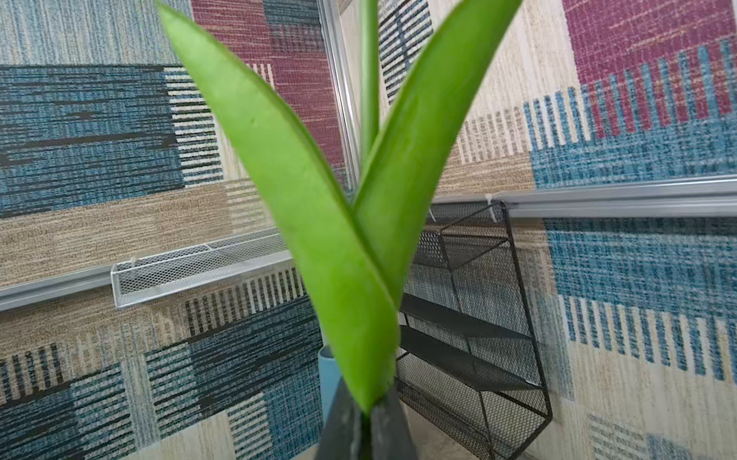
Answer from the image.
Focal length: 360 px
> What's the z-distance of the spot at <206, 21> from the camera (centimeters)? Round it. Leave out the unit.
67
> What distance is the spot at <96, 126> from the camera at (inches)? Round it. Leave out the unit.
23
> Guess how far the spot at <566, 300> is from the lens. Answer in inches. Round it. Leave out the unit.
20
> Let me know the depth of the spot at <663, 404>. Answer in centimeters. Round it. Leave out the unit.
44
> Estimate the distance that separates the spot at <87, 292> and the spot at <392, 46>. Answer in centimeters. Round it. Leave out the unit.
65
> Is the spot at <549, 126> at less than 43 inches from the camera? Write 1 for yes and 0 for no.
1
